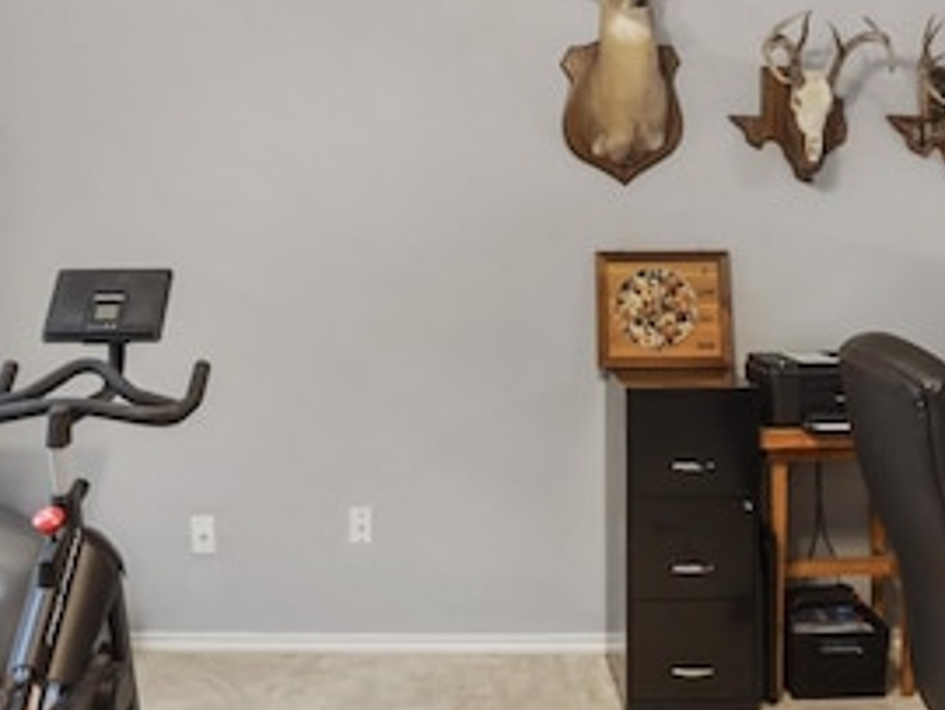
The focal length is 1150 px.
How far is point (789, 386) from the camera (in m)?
3.273
